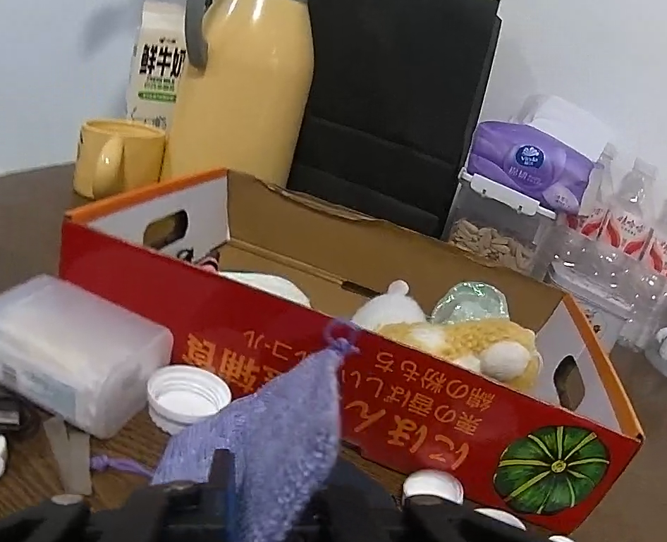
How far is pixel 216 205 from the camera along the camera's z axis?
450 mm

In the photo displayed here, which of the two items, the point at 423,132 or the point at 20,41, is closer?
the point at 423,132

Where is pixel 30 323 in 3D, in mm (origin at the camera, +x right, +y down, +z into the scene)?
(-138, 22, 211)

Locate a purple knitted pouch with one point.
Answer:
(271,450)

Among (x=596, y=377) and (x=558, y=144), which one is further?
(x=558, y=144)

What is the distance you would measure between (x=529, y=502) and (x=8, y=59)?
1.184 m

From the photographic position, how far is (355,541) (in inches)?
2.83

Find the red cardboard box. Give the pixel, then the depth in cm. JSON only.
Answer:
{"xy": [383, 385], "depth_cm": 23.9}

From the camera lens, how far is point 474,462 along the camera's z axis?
0.241 m

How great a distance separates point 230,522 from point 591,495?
22.4 centimetres

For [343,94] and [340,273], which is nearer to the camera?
[340,273]

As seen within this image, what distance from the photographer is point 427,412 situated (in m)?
0.239

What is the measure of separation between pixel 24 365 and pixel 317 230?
11.79 inches

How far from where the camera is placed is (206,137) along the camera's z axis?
0.508 metres

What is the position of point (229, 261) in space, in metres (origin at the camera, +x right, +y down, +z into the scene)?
(-0.090, -0.009, 0.449)

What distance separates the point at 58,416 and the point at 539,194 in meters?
0.484

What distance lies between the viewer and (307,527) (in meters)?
0.088

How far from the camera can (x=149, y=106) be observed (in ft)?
2.016

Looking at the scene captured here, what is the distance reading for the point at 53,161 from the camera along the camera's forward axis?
0.920 metres
